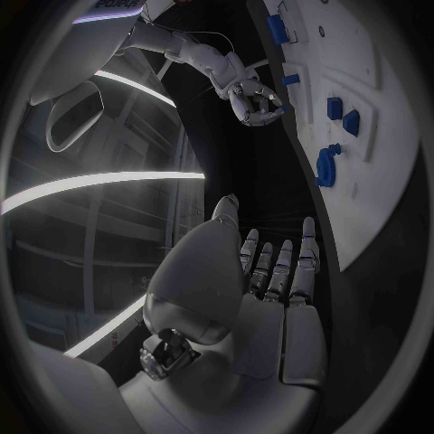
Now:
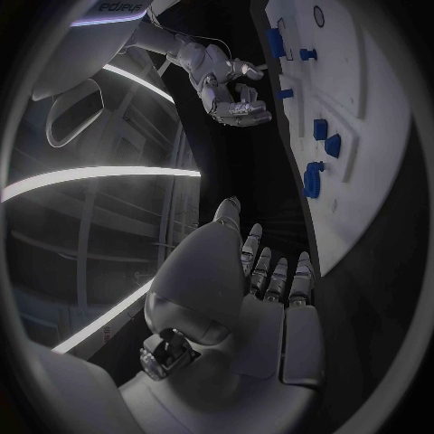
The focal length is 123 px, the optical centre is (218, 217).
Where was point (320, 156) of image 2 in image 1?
[334, 140]
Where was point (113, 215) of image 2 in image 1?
[118, 221]
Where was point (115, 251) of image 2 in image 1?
[121, 257]
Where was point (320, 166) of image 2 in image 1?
[337, 149]
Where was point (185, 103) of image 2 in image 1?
[186, 105]
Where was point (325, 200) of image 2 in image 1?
[342, 186]
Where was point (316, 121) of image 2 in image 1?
[329, 100]
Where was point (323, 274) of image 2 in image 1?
[342, 268]
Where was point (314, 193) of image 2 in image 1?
[329, 180]
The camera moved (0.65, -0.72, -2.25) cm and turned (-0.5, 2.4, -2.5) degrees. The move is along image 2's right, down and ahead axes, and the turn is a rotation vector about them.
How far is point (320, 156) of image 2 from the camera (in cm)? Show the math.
In image 1: (334, 140)
Lens distortion: too large to triangulate
Depth ≈ 14.9 cm
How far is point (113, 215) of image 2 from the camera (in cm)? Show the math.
In image 1: (118, 221)
Lens distortion: too large to triangulate
Depth ≈ 156.2 cm
